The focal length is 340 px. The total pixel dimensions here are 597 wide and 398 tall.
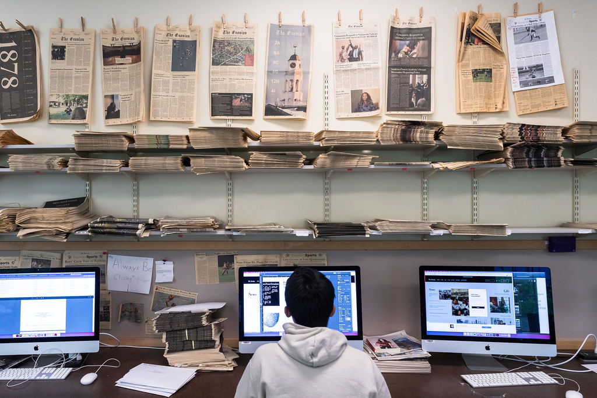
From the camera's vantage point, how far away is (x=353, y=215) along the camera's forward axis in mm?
1968

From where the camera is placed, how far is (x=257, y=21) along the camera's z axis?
6.43 ft

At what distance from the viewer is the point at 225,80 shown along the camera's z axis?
1.95 metres

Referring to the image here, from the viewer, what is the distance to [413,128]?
1701 mm

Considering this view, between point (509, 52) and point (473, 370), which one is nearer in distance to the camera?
point (473, 370)

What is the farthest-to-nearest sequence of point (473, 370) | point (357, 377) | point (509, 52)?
point (509, 52) > point (473, 370) > point (357, 377)

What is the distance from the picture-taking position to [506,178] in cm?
196

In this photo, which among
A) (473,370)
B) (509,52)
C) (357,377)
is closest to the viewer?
(357,377)

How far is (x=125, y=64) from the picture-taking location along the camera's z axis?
196 centimetres

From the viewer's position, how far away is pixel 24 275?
168cm

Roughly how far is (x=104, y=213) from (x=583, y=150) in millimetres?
2737

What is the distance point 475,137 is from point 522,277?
0.72 m

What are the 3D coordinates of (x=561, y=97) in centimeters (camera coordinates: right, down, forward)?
(147, -57, 192)

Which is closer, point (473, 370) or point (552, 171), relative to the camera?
point (473, 370)

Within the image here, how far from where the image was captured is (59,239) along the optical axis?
1742 mm

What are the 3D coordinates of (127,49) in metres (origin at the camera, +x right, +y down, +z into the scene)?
(-0.98, -0.86, 1.96)

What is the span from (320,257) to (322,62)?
1.11 m

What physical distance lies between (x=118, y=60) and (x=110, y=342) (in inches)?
63.2

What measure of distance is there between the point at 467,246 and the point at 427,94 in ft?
2.91

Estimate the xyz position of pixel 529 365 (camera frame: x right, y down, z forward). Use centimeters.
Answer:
(113, 82, 168)

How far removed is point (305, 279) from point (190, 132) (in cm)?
102

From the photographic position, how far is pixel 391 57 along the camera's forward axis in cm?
194

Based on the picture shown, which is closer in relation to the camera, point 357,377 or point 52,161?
point 357,377
